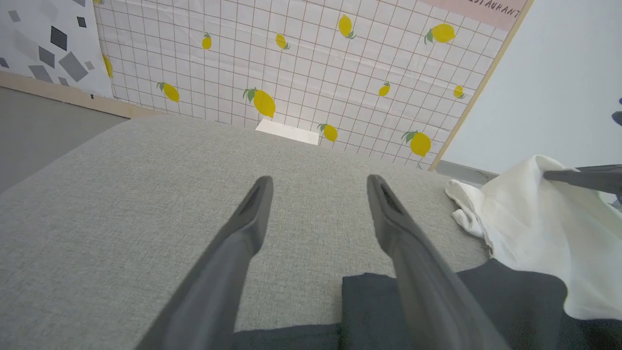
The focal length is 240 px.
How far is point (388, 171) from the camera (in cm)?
36.6
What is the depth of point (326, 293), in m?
0.182
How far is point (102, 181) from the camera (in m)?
0.238
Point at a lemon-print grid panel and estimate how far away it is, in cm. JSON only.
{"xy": [292, 59], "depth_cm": 77.6}
